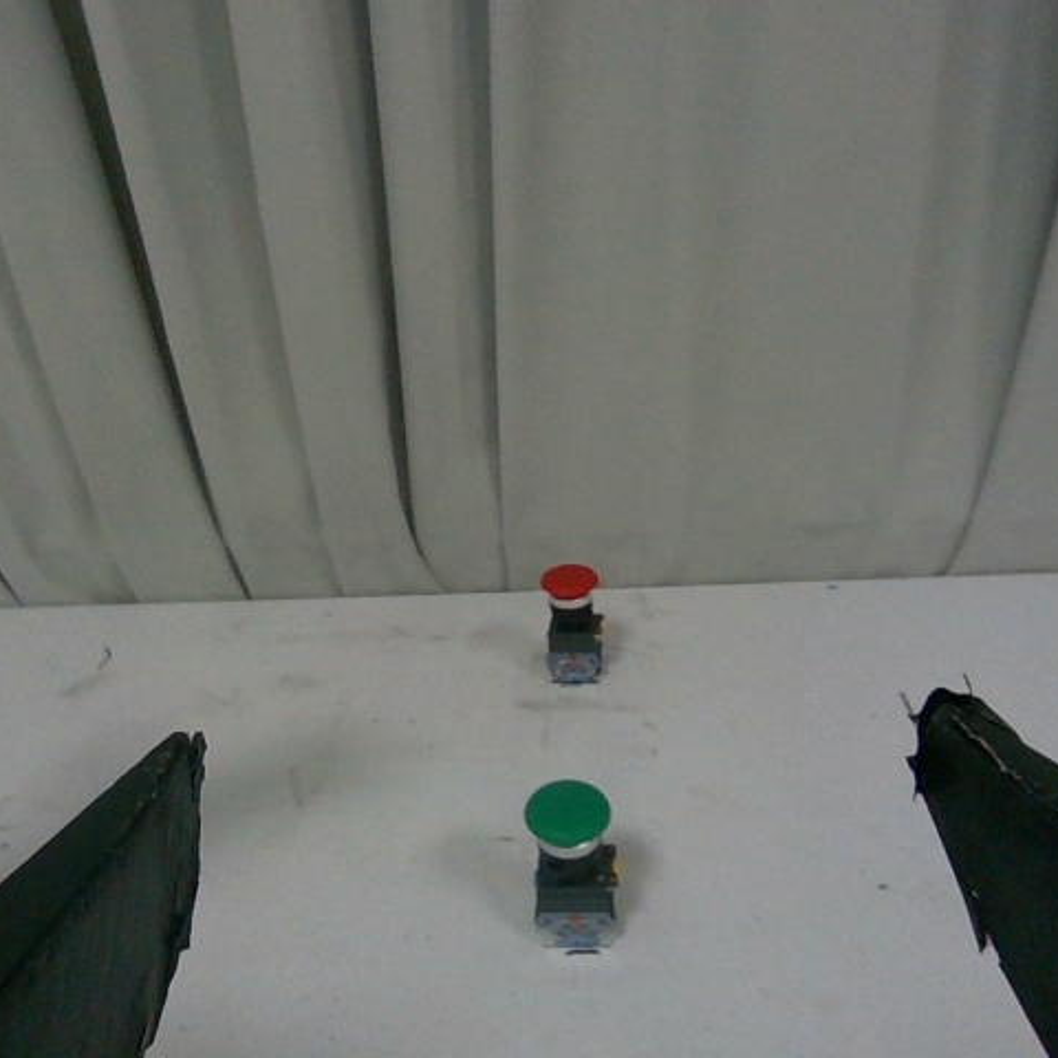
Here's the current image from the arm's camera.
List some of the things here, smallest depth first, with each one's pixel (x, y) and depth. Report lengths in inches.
- green push button: [571, 814], 15.1 in
- red push button: [567, 583], 22.7 in

